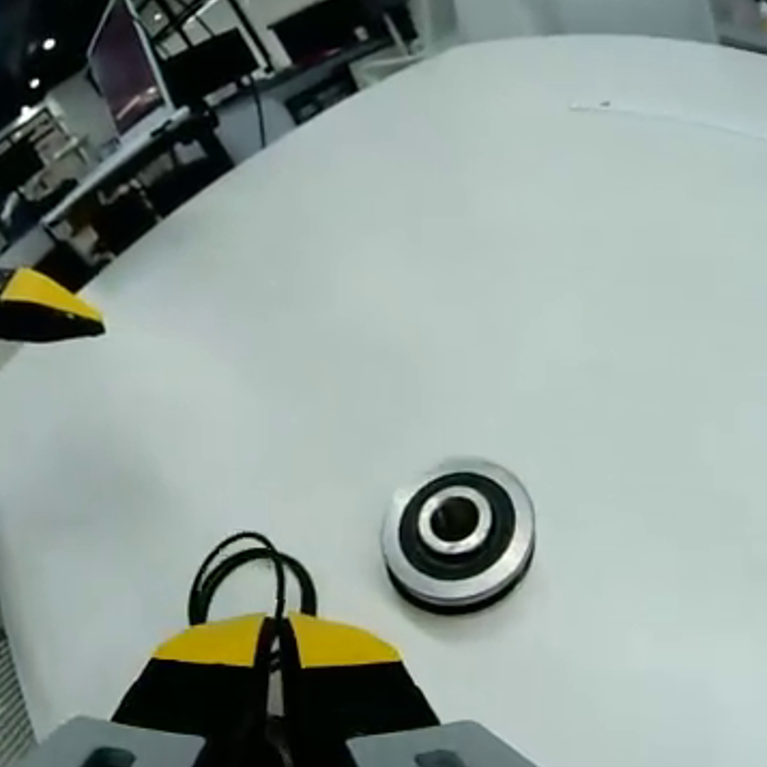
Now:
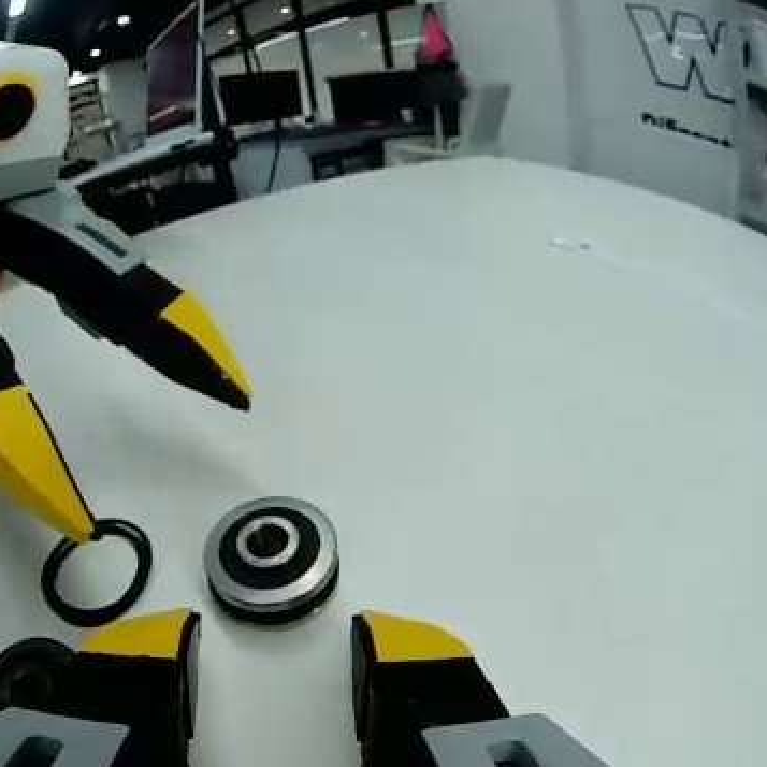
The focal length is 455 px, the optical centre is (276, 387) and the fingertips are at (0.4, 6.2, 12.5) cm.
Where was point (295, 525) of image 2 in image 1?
[483, 496]
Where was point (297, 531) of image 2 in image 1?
[487, 505]
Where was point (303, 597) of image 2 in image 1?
[504, 581]
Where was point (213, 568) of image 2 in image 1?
[394, 558]
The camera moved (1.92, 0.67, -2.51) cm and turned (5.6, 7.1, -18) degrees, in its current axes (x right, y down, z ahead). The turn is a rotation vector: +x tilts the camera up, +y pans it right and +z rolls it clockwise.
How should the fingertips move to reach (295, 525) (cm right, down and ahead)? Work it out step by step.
Match in image 1: (483, 496)
Lens distortion: too large to triangulate
Depth by eye ≈ 14.0 cm
Right of the camera ≈ 0.6 cm
Down from the camera ≈ 4.4 cm
From the fingertips = (right, down, depth) - fingertips = (0.6, 4.4, 14.0) - (0.4, 6.2, 12.5) = (0.2, -1.8, 1.5) cm
Between the fingers? no
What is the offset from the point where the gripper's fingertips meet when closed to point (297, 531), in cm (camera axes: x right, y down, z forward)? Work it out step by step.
Match in image 1: (487, 505)
Lens distortion: too large to triangulate
Depth by eye ≈ 13.7 cm
Right of the camera ≈ 0.7 cm
Down from the camera ≈ 4.5 cm
From the fingertips = (right, down, depth) - fingertips = (0.7, 4.5, 13.7) - (0.4, 6.2, 12.5) = (0.3, -1.7, 1.2) cm
Between the fingers? maybe
